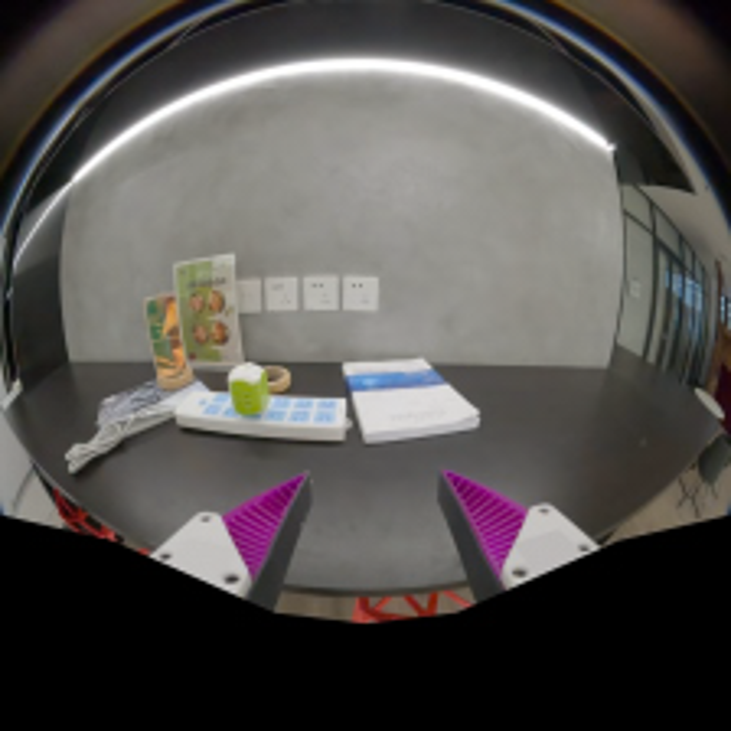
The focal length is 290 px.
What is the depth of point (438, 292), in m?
0.716
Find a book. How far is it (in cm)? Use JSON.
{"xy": [412, 399], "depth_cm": 55.1}
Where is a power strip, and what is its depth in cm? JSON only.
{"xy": [262, 416], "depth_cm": 45.6}
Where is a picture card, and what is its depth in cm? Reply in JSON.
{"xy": [200, 321], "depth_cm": 67.4}
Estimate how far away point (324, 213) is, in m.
0.636
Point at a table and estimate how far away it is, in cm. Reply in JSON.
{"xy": [491, 458], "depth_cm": 40.8}
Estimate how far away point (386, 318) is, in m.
0.738
